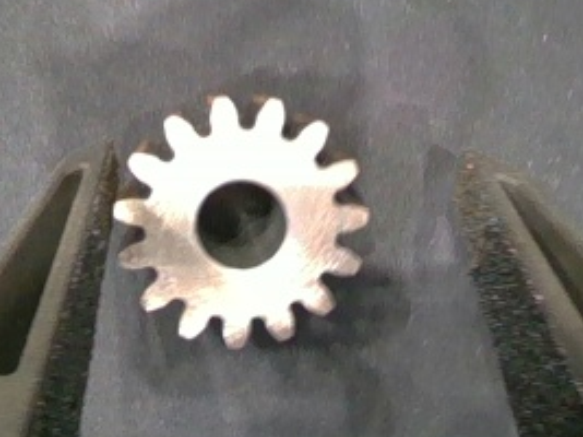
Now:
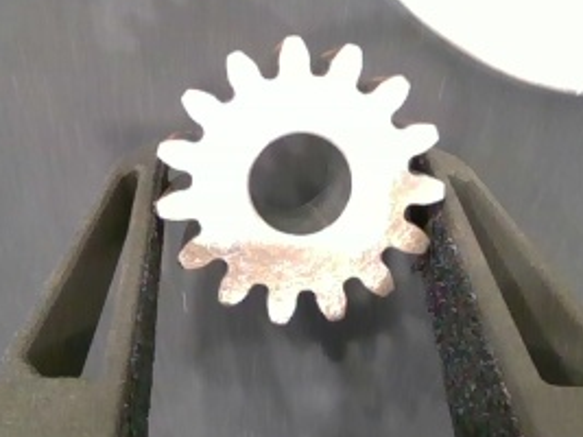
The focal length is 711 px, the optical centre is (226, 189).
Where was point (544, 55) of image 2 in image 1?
out of view
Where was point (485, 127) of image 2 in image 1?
out of view
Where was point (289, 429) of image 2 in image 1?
hidden
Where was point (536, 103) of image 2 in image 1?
out of view
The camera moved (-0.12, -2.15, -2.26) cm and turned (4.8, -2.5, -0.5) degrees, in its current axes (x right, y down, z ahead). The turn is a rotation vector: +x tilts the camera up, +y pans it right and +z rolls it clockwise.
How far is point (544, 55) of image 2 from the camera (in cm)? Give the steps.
Same point in image 1: out of view, so can't triangulate
Estimated depth ≈ 15.7 cm
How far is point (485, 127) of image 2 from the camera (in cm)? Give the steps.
Same point in image 1: out of view, so can't triangulate
Estimated depth ≈ 16.3 cm
